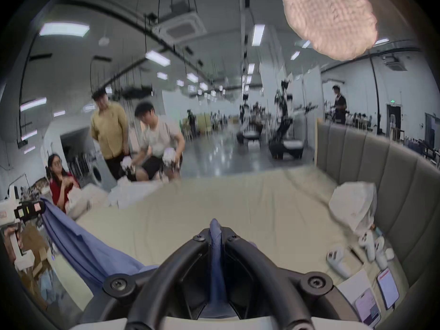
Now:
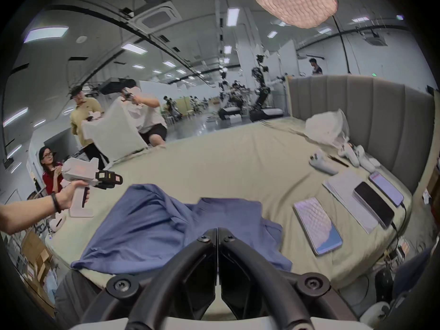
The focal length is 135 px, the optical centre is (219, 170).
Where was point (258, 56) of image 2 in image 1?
[283, 83]
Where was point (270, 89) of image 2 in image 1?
[292, 119]
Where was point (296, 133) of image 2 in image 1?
[320, 202]
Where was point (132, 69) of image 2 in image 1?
[155, 78]
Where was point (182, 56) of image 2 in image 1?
[205, 71]
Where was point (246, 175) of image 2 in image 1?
hidden
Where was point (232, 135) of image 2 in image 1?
[250, 189]
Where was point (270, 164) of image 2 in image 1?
[285, 253]
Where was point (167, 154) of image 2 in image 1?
[176, 199]
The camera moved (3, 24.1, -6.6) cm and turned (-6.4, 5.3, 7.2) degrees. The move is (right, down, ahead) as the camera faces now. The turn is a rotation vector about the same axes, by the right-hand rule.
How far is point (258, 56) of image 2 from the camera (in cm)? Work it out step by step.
Same point in image 1: (283, 83)
Lens distortion: too large to triangulate
Depth by eye ~ 198.1 cm
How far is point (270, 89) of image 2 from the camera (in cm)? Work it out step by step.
Same point in image 1: (292, 119)
Lens distortion: too large to triangulate
Depth by eye ~ 228.1 cm
